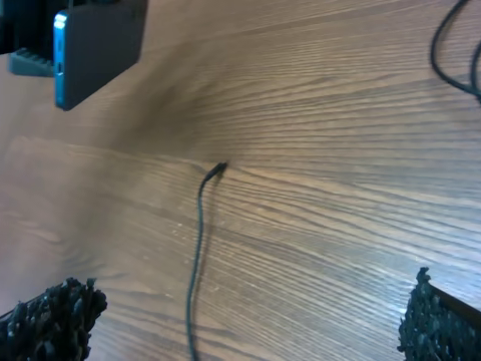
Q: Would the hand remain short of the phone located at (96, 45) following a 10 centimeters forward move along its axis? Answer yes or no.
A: yes
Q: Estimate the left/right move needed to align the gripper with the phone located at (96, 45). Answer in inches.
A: left by 5.1 inches
